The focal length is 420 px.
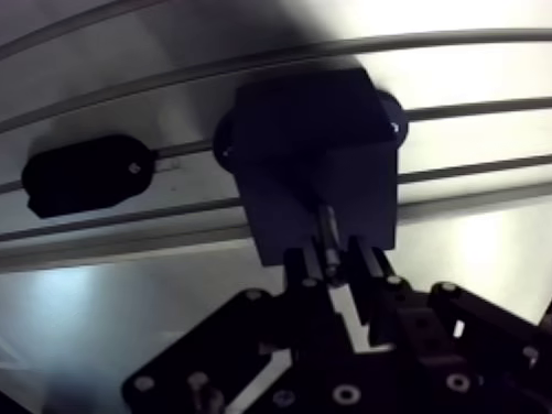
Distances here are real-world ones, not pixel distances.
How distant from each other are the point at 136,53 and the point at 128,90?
29 millimetres

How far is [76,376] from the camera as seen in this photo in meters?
0.483

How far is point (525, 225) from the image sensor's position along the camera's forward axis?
11.81 inches

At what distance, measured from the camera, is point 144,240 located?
319mm

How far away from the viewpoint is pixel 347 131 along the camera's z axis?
0.187 meters

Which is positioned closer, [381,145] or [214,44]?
[381,145]

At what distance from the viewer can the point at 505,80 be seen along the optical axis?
22.9cm

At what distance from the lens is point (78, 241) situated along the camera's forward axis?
12.59 inches

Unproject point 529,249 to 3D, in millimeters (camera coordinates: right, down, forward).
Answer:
(222, 36, 320)

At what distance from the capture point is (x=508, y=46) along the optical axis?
0.213 metres

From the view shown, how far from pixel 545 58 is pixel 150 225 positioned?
0.302m

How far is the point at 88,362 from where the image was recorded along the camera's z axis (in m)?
0.451

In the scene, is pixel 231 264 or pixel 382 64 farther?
pixel 231 264

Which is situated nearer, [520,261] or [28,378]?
[520,261]

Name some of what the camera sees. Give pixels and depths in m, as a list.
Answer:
- dark blue block (313, 149): 0.185 m

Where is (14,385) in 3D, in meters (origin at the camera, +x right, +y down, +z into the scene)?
(-0.406, 0.281, 0.525)

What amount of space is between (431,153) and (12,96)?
27.8cm

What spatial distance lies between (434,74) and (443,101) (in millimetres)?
20
